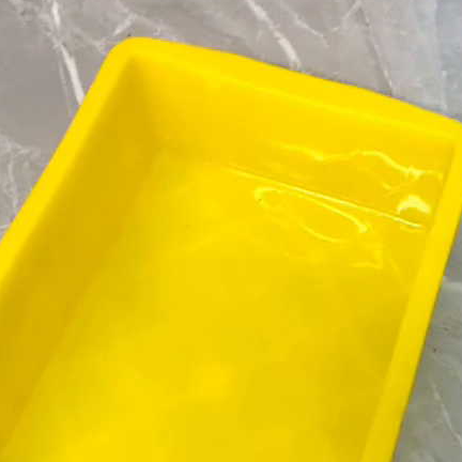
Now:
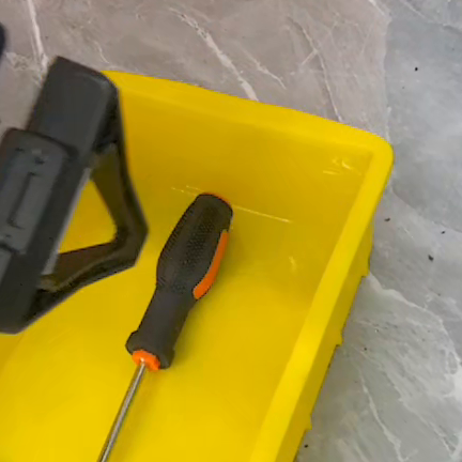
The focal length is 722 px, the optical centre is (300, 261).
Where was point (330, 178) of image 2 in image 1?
[409, 168]
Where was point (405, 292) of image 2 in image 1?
out of view
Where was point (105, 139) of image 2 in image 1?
moved
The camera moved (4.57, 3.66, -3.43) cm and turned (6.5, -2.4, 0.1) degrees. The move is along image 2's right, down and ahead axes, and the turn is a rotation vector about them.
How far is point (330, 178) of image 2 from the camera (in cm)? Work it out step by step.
Match in image 1: (409, 168)
Lens distortion: small, but non-square pixels can throw off triangulation
Depth ≈ 37.8 cm
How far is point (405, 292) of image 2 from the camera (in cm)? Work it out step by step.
Match in image 1: out of view, so can't triangulate
Depth ≈ 39.2 cm
